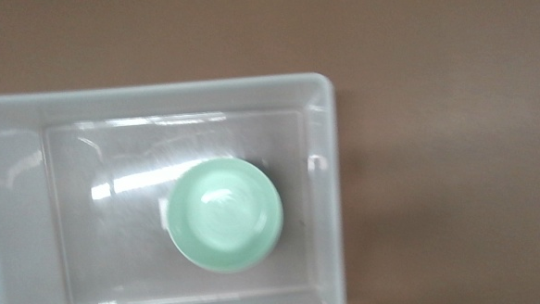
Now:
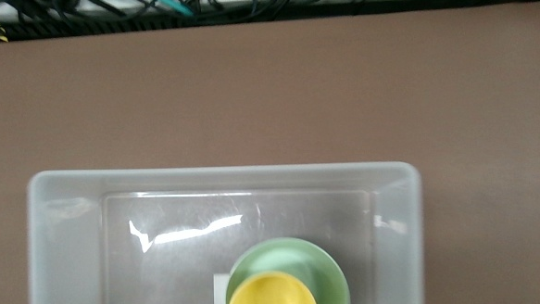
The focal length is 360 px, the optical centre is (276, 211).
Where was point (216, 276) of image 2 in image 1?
[160, 200]
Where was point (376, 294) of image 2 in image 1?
[312, 207]
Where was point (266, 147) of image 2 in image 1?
[199, 72]
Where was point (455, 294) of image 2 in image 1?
[384, 203]
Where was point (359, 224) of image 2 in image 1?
[293, 143]
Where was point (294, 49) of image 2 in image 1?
out of view
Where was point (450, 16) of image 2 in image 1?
out of view
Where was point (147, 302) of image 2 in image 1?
[99, 228]
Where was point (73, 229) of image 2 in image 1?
[13, 160]
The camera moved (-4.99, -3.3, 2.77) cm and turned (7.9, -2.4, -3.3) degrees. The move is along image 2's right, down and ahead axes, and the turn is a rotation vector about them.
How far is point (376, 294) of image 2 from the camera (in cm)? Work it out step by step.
In image 1: (312, 207)
Lens distortion: small
Without the rotation = (312, 207) rotated by (-7.9, 2.4, 3.3) degrees = (326, 260)
Shift in x = 326 - 376 = -50 px
Pixels from centre = 326 - 276 = 50 px
Depth = (focal length · move right - pixels from centre · move ahead) / shift = (360 · (-4.99) - 50 · 2.77) / (-50) = (-1796.4 - 138.5) / (-50) = -1934.9 / (-50) = 38.7 cm
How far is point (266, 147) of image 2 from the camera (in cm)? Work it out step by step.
In image 1: (199, 72)
Lens distortion: small
Without the rotation = (199, 72) rotated by (-7.9, 2.4, 3.3) degrees = (224, 124)
Shift in x = 224 - 266 = -42 px
Pixels from centre = 224 - 276 = -52 px
Depth = (focal length · move right - pixels from centre · move ahead) / shift = (360 · (-4.99) - (-52) · 2.77) / (-42) = (-1796.4 - (-144.04)) / (-42) = -1652.36 / (-42) = 39.3 cm
